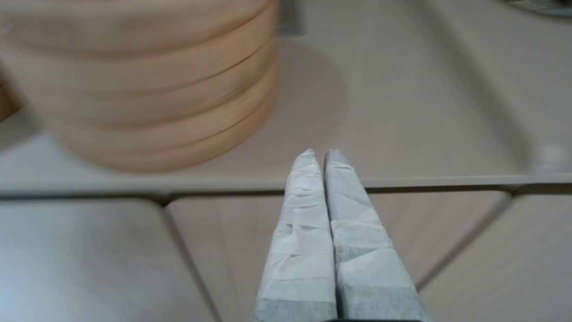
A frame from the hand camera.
<question>What's the distance to the surface at (264, 29) from the camera position? (Unit: m) Round it. Digits only.</question>
<answer>0.30</answer>
<question>So how far away from us is the surface at (101, 160) in this picture? (Unit: m) Round it. Digits only.</question>
<answer>0.33</answer>
<question>If I'm looking through this camera, how far away is the surface at (535, 35)? (Unit: m) Round it. Digits only.</question>
<answer>0.55</answer>
